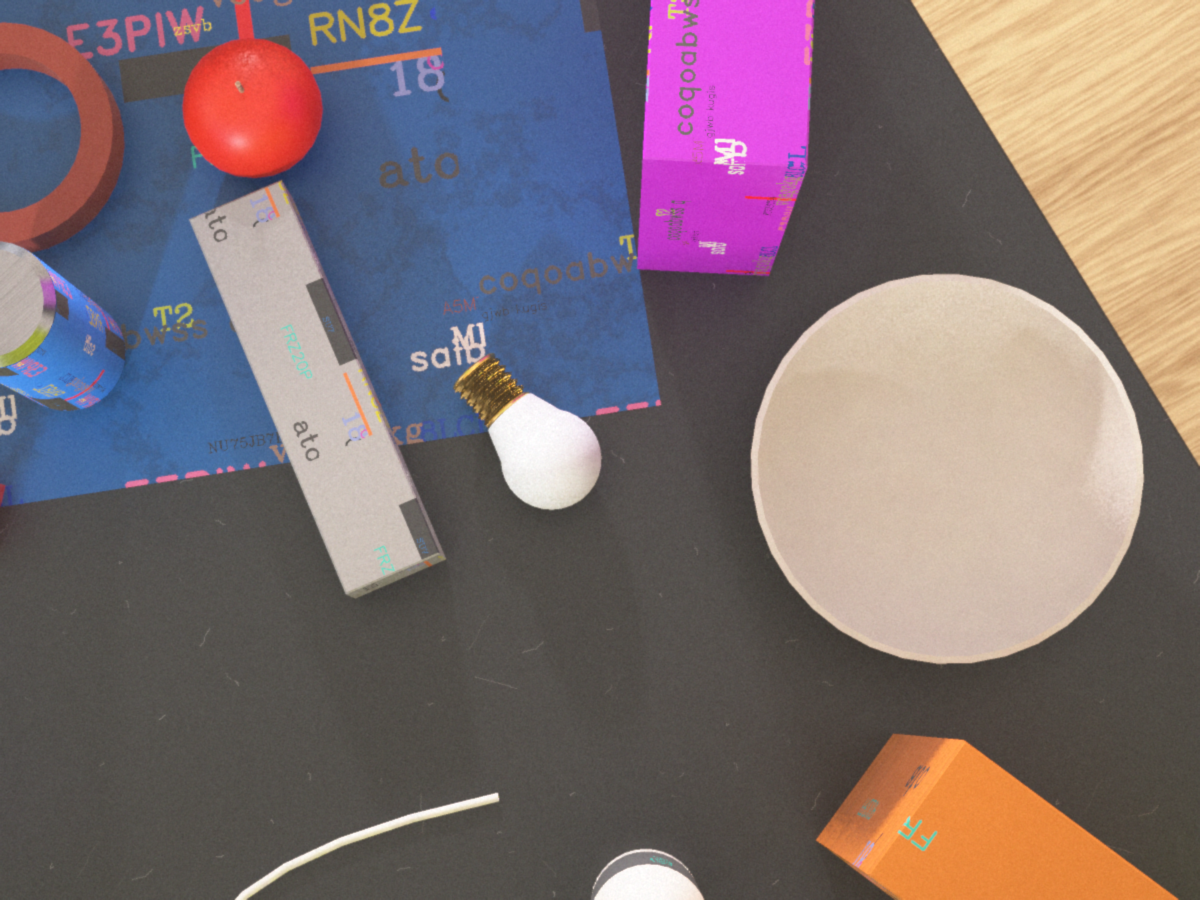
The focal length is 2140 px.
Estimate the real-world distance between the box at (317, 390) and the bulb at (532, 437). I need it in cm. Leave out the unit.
10.0
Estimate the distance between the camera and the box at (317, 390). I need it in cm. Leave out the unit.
96.6
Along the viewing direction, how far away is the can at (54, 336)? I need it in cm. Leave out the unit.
88.4
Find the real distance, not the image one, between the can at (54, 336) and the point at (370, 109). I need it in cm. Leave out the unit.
21.2
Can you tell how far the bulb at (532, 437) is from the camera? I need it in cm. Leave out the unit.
95.6
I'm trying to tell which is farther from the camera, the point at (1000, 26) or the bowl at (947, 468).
point at (1000, 26)
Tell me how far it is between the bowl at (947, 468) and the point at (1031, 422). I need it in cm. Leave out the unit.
4.4
